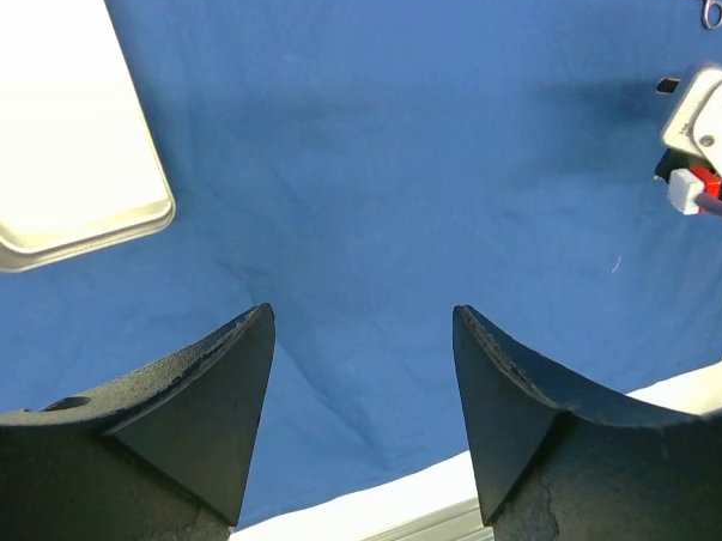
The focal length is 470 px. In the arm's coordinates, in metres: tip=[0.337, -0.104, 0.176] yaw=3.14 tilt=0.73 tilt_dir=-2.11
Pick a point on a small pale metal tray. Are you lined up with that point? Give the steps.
Small pale metal tray: pixel (84, 182)
Going straight down, the gripper lands at: (270, 222)
Gap right in the image ≈ -0.095 m
Gap up in the image ≈ 0.029 m
Image right, in the arm's axes = (cos(yaw), sin(yaw)) = (cos(3.14), sin(3.14)) = (-1.000, 0.002)
Image up, in the arm's axes = (-sin(yaw), cos(yaw)) = (-0.002, -1.000)
Move = gap right × image right + gap up × image up = -0.095 × (-1.000, 0.002) + 0.029 × (-0.002, -1.000) = (0.095, -0.029) m
Goal = tip + move = (0.337, -0.104) + (0.095, -0.029) = (0.432, -0.133) m
Distance to move = √(0.095² + (-0.029)²) = 0.099 m
Lined up (within 0.02 m)? 0.099 ≥ 0.02, so no
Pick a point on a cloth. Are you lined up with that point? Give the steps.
Cloth: pixel (395, 145)
Going straight down, the gripper lands at: (270, 222)
Gap right in the image ≈ 0.084 m
Gap up in the image ≈ 0.044 m
Image right, in the arm's axes = (cos(yaw), sin(yaw)) = (cos(3.14), sin(3.14)) = (-1.000, 0.002)
Image up, in the arm's axes = (-sin(yaw), cos(yaw)) = (-0.002, -1.000)
Move = gap right × image right + gap up × image up = 0.084 × (-1.000, 0.002) + 0.044 × (-0.002, -1.000) = (-0.084, -0.044) m
Goal = tip + move = (0.337, -0.104) + (-0.084, -0.044) = (0.253, -0.148) m
Distance to move = √((-0.084)² + (-0.044)²) = 0.095 m
Lined up (within 0.02 m)? 0.095 ≥ 0.02, so no
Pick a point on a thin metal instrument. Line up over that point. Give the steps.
Thin metal instrument: pixel (709, 25)
Going straight down, the gripper lands at: (270, 222)
Gap right in the image ≈ 0.368 m
Gap up in the image ≈ 0.138 m
Image right, in the arm's axes = (cos(yaw), sin(yaw)) = (cos(3.14), sin(3.14)) = (-1.000, 0.002)
Image up, in the arm's axes = (-sin(yaw), cos(yaw)) = (-0.002, -1.000)
Move = gap right × image right + gap up × image up = 0.368 × (-1.000, 0.002) + 0.138 × (-0.002, -1.000) = (-0.368, -0.137) m
Goal = tip + move = (0.337, -0.104) + (-0.368, -0.137) = (-0.031, -0.241) m
Distance to move = √((-0.368)² + (-0.137)²) = 0.393 m
Lined up already (within 0.02 m)? 0.393 ≥ 0.02, so no
